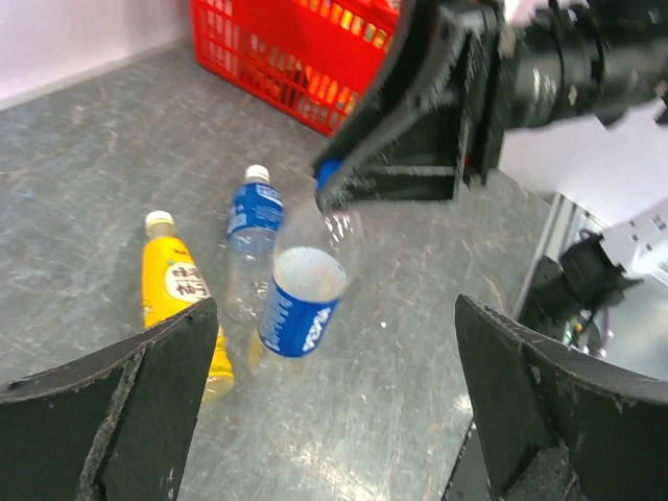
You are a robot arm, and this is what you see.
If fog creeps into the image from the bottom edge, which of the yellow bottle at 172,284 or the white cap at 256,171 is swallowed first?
The yellow bottle.
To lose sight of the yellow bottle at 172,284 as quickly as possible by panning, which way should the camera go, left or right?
Right.
